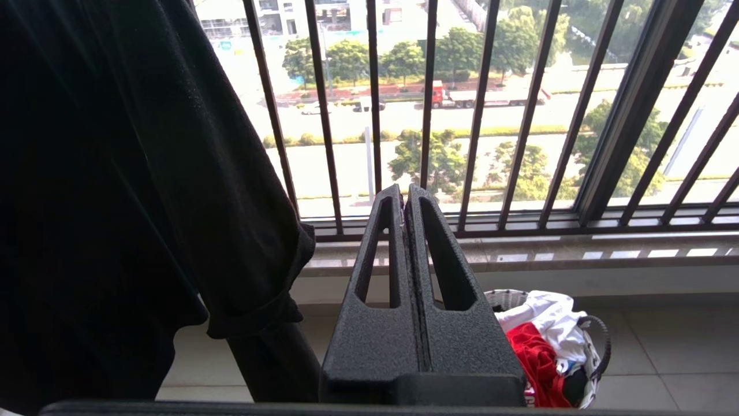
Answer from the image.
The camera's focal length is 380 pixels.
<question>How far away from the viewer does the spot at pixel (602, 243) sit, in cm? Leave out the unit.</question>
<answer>115.6</answer>
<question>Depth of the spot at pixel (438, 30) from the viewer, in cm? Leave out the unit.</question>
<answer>80.3</answer>
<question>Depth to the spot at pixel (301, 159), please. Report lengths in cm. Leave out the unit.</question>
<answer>103.8</answer>
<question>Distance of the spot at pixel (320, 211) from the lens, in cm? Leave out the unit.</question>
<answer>117.7</answer>
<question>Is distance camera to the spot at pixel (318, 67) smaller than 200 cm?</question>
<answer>Yes.</answer>
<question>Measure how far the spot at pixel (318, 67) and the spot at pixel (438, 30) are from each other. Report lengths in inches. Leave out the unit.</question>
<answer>10.7</answer>
